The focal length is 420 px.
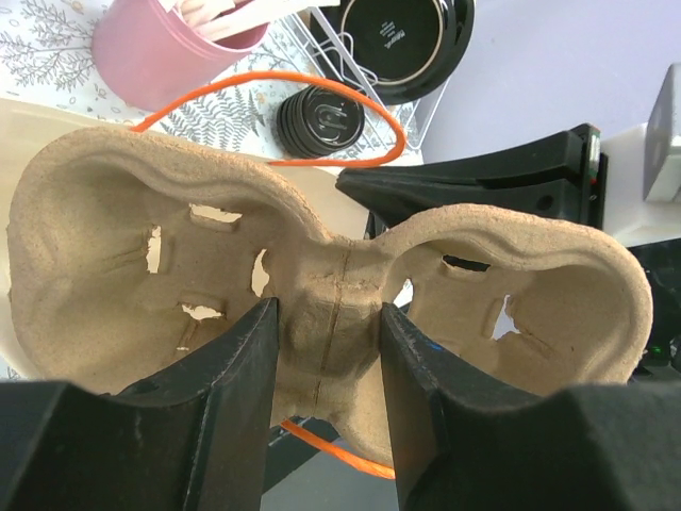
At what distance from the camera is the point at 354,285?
0.137 metres

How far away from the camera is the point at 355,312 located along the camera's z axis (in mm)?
134

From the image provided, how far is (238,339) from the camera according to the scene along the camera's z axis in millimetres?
103

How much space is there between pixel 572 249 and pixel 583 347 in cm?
4.2

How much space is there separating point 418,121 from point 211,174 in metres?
0.765

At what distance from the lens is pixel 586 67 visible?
0.639 meters

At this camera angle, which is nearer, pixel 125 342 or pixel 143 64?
pixel 125 342

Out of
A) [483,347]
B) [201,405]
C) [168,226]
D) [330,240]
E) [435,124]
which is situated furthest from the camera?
[435,124]

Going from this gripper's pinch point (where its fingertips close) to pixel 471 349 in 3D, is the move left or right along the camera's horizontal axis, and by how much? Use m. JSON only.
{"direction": "right", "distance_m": 0.064}

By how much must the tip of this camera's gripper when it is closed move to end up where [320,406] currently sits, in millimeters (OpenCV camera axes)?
(-3, 35, 1)

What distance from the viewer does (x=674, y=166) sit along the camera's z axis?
156mm

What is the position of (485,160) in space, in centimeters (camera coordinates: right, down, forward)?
(8.0, -5.2, 21.7)

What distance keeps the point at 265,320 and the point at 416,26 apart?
0.553 meters

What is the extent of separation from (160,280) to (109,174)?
54mm

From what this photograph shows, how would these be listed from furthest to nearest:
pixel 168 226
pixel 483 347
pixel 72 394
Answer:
1. pixel 483 347
2. pixel 168 226
3. pixel 72 394

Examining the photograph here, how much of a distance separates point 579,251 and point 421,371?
0.263 ft

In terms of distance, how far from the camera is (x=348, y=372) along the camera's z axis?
145mm

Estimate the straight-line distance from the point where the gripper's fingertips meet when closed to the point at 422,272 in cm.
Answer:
4.6

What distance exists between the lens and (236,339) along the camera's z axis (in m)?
0.103

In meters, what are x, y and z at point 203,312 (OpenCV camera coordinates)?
(-0.055, 0.023, 0.180)

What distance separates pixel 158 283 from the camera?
0.172 meters

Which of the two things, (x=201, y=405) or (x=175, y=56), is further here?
(x=175, y=56)

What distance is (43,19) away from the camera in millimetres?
382

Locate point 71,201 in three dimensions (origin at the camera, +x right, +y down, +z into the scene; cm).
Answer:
(-8.5, -1.9, 13.5)

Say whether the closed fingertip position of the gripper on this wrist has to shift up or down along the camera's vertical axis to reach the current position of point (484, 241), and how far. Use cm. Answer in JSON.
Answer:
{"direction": "up", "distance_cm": 2.4}

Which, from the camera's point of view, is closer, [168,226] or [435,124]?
[168,226]

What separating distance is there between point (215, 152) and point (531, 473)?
4.41 inches
